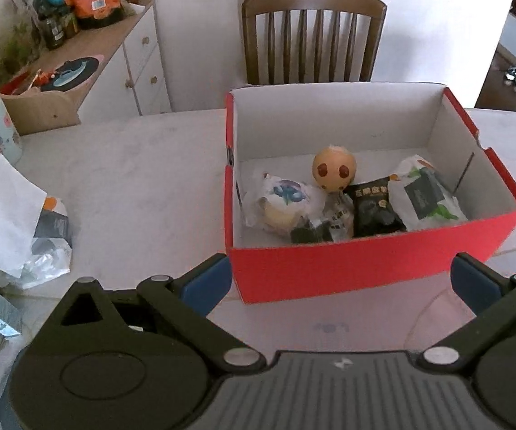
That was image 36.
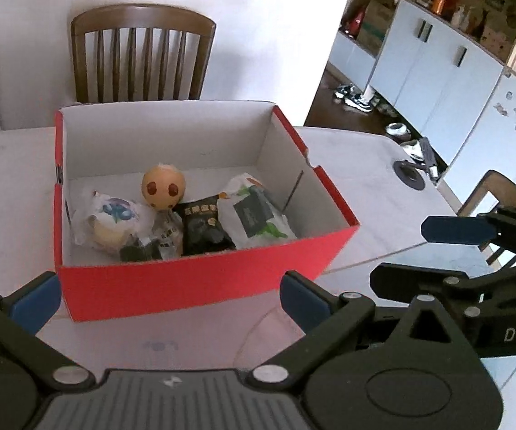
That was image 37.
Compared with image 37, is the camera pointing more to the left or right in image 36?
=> left
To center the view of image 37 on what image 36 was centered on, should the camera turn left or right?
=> left
